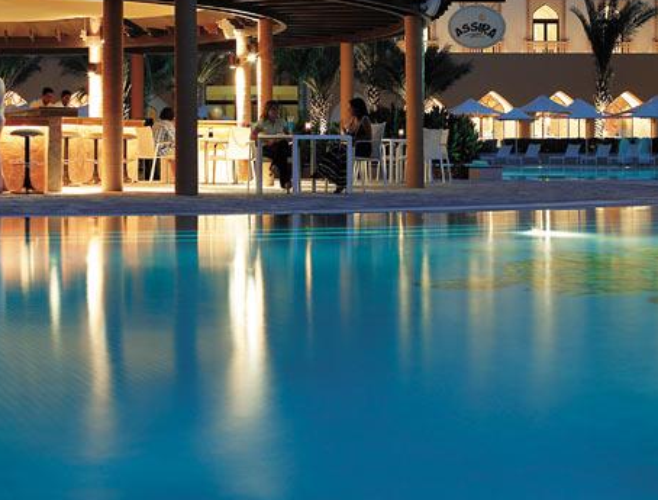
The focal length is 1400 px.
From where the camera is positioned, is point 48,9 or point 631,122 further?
point 631,122

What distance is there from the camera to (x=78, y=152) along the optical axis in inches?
855

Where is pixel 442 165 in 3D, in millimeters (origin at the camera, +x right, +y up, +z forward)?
(2014, 1498, 25006)

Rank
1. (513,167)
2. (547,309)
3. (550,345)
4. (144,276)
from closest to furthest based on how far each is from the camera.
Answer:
1. (550,345)
2. (547,309)
3. (144,276)
4. (513,167)

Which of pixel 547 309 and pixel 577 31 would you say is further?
pixel 577 31

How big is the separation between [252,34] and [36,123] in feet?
22.3

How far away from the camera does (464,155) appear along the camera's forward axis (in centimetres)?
2801

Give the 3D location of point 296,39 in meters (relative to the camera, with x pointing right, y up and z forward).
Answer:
(-0.64, 4.12, 27.30)

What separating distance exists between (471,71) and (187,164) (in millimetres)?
32330

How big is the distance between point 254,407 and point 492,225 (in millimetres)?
10171

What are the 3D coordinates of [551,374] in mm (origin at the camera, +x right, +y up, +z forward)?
(849, -473, 5478)

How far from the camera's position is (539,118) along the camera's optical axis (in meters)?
51.4

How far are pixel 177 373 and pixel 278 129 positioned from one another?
15.8 meters

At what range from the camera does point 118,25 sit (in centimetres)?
1959

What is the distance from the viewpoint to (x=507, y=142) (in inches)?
1869

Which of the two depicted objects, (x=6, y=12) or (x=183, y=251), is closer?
(x=183, y=251)

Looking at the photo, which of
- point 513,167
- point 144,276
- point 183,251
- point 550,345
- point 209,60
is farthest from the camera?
point 209,60

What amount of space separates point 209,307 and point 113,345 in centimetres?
141

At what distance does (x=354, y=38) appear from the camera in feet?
83.8

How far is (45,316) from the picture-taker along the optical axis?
6.99 m

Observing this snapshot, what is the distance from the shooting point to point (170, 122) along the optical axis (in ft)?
78.5

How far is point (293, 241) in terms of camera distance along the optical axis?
1231cm

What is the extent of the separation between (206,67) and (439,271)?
124ft
